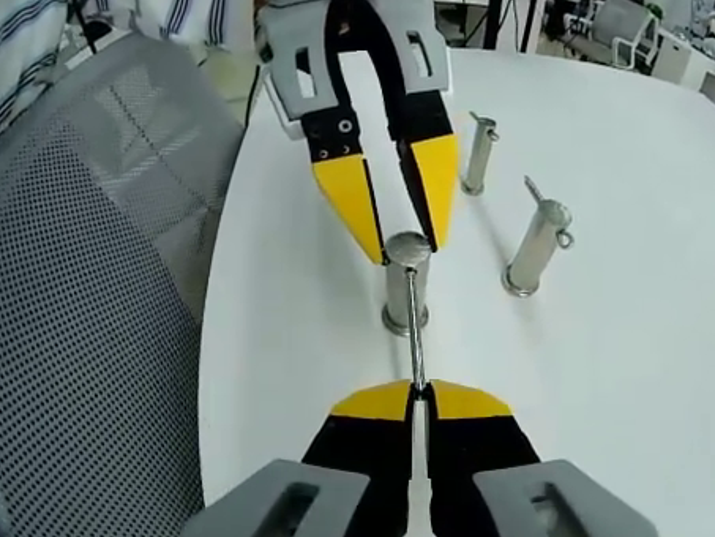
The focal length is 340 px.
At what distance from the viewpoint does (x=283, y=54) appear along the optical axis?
4.73 inches

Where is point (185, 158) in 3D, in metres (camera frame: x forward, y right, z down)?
(0.262, -0.158, -0.093)

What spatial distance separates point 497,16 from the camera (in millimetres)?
601

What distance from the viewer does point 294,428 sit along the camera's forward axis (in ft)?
0.518

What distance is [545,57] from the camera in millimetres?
465

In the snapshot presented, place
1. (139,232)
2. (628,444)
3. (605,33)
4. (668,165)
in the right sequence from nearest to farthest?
1. (628,444)
2. (139,232)
3. (668,165)
4. (605,33)

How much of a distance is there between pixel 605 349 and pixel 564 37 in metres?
2.824

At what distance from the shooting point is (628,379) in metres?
0.146

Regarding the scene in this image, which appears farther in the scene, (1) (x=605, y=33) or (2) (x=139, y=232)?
(1) (x=605, y=33)

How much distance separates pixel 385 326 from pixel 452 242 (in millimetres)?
77

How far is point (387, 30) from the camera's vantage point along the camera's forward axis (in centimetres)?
12.4

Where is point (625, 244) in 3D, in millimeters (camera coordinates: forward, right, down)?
(205, 213, -14)

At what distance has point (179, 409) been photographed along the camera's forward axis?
0.620 ft

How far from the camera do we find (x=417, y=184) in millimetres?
133

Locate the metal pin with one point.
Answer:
(415, 332)

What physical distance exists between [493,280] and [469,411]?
0.128 meters

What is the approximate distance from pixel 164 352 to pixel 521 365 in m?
0.228

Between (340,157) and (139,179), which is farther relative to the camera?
(139,179)
